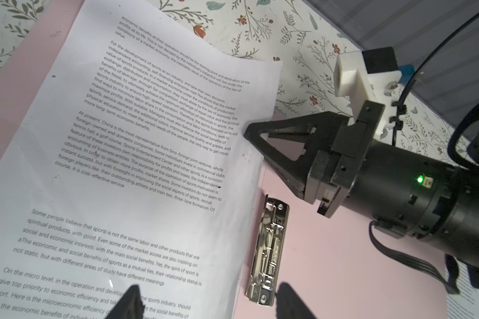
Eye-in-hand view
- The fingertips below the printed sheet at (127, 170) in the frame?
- yes
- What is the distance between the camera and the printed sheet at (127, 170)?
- around 20.9 cm
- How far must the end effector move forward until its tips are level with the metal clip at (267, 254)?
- around 11.1 cm
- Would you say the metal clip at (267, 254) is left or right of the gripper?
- right
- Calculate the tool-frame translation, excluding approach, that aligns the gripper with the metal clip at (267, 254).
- right 6.1 cm / down 9.5 cm
